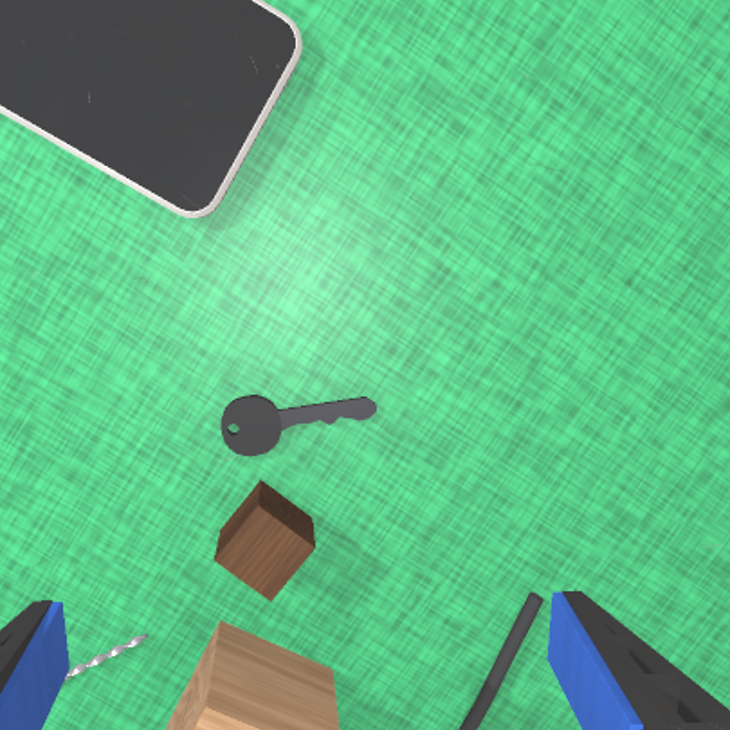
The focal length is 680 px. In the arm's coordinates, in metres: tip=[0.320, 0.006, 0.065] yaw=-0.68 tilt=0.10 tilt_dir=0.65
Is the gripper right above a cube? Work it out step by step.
Cube: pixel (265, 541)
Going straight down, the gripper lands at: (298, 472)
Offset right in the image ≈ -0.011 m
Offset up in the image ≈ -0.014 m
Image right, in the arm's axes = (cos(yaw), sin(yaw)) = (cos(-0.68), sin(-0.68)) = (0.778, -0.629)
Image up, in the arm's axes = (-sin(yaw), cos(yaw)) = (0.629, 0.778)
Move = offset right × image right + offset up × image up = -0.011 × (0.778, -0.629) + (-0.014) × (0.629, 0.778) = (-0.017, -0.004) m
Target = tip + move = (0.320, 0.006) + (-0.017, -0.004) = (0.303, 0.002) m
Length of the move = √((-0.017)² + (-0.004)²) = 0.017 m
Lined up (within 0.02 m)? 0.017 < 0.02, so yes
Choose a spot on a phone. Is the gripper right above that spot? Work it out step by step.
Phone: pixel (47, 8)
Going straight down, the gripper lands at: (298, 472)
Offset right in the image ≈ -0.074 m
Offset up in the image ≈ 0.152 m
Image right, in the arm's axes = (cos(yaw), sin(yaw)) = (cos(-0.68), sin(-0.68)) = (0.778, -0.629)
Image up, in the arm's axes = (-sin(yaw), cos(yaw)) = (0.629, 0.778)
Move = offset right × image right + offset up × image up = -0.074 × (0.778, -0.629) + 0.152 × (0.629, 0.778) = (0.038, 0.165) m
Target = tip + move = (0.320, 0.006) + (0.038, 0.165) = (0.358, 0.171) m
Length of the move = √(0.038² + 0.165²) = 0.169 m
Lined up (within 0.02 m)? 0.169 ≥ 0.02, so no
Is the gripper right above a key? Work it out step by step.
Key: pixel (273, 420)
Going straight down, the gripper lands at: (298, 472)
Offset right in the image ≈ -0.009 m
Offset up in the image ≈ 0.020 m
Image right, in the arm's axes = (cos(yaw), sin(yaw)) = (cos(-0.68), sin(-0.68)) = (0.778, -0.629)
Image up, in the arm's axes = (-sin(yaw), cos(yaw)) = (0.629, 0.778)
Move = offset right × image right + offset up × image up = -0.009 × (0.778, -0.629) + 0.020 × (0.629, 0.778) = (0.006, 0.021) m
Target = tip + move = (0.320, 0.006) + (0.006, 0.021) = (0.326, 0.027) m
Length of the move = √(0.006² + 0.021²) = 0.022 m
Lined up (within 0.02 m)? 0.022 ≥ 0.02, so no
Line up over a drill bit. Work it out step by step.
Drill bit: pixel (103, 657)
Going straight down, the gripper lands at: (298, 472)
Offset right in the image ≈ -0.071 m
Offset up in the image ≈ -0.065 m
Image right, in the arm's axes = (cos(yaw), sin(yaw)) = (cos(-0.68), sin(-0.68)) = (0.778, -0.629)
Image up, in the arm's axes = (-sin(yaw), cos(yaw)) = (0.629, 0.778)
Move = offset right × image right + offset up × image up = -0.071 × (0.778, -0.629) + (-0.065) × (0.629, 0.778) = (-0.096, -0.006) m
Target = tip + move = (0.320, 0.006) + (-0.096, -0.006) = (0.224, 0.000) m
Length of the move = √((-0.096)² + (-0.006)²) = 0.096 m
Lined up to begin with (within 0.02 m)? 0.096 ≥ 0.02, so no
